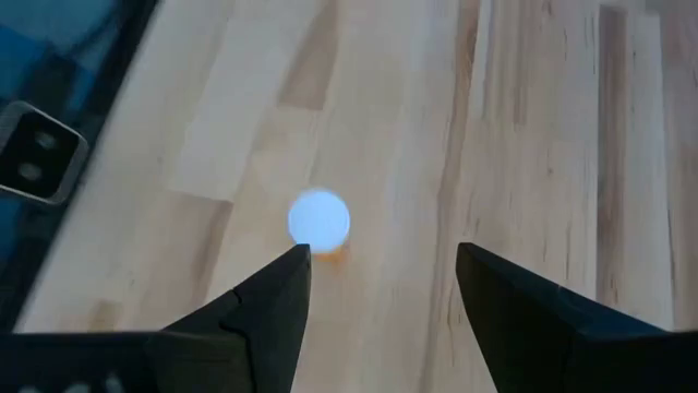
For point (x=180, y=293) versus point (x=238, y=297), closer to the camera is point (x=238, y=297).
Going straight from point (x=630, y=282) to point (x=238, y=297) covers 23.2cm.
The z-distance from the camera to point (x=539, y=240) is 21.2cm.
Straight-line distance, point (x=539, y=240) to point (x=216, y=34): 25.3cm.
